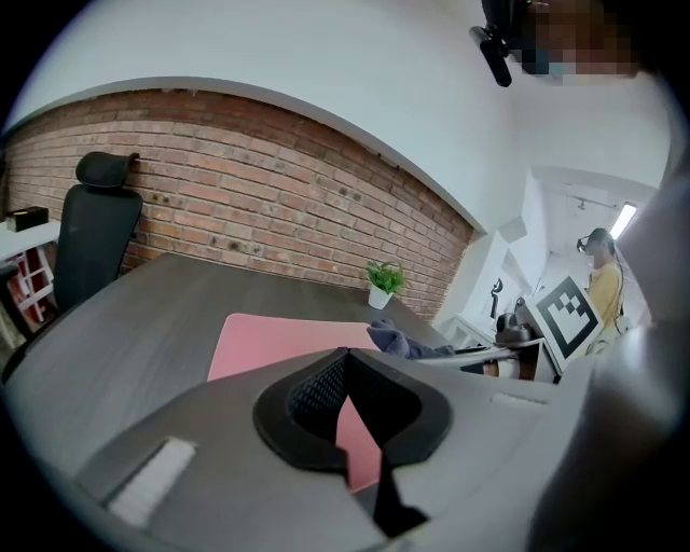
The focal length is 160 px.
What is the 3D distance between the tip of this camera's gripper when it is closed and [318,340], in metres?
0.323

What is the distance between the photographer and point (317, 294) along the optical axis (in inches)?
25.67

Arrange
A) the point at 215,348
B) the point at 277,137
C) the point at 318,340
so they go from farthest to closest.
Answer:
the point at 277,137 > the point at 318,340 > the point at 215,348

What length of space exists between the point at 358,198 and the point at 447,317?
46.65 inches

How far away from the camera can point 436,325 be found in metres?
1.290

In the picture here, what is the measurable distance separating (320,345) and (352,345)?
0.297ft

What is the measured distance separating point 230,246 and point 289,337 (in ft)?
1.579

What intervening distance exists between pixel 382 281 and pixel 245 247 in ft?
1.970

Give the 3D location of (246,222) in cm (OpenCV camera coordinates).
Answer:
(-40.4, -19.7, 57.7)

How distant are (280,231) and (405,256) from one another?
701mm

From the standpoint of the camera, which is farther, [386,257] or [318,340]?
[386,257]

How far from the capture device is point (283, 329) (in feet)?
1.268

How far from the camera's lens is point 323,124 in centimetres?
54.1

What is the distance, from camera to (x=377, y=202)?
75.7cm

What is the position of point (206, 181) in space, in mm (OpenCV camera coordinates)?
(-542, -348, 461)

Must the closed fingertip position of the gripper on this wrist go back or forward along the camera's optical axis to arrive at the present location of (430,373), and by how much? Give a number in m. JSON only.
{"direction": "back", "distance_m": 0.042}

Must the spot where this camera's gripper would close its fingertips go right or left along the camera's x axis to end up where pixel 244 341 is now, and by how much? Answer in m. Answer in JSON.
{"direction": "left", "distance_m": 0.230}

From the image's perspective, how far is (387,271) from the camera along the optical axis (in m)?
0.721

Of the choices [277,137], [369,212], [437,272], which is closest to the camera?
[277,137]

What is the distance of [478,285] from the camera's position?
107.5 centimetres

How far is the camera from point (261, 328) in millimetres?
358

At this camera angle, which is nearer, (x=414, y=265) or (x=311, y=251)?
(x=311, y=251)

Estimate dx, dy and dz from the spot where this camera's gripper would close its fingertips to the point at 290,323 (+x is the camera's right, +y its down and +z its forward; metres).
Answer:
(-0.162, 0.090, 0.309)

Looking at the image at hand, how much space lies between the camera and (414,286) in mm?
1059

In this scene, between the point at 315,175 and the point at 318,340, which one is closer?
the point at 318,340

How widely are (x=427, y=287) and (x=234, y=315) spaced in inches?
45.88

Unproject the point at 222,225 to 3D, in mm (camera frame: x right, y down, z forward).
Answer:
(-497, -183, 543)
